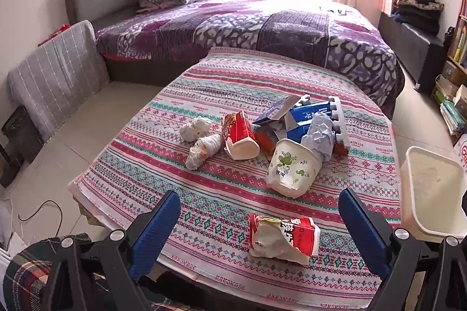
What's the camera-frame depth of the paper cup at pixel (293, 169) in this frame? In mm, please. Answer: ~294 mm
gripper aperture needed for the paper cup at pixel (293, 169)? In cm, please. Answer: ~7.2 cm
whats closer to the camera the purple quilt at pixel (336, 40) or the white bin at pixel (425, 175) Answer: The white bin
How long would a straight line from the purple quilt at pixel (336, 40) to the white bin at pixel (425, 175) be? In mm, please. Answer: ~526 mm
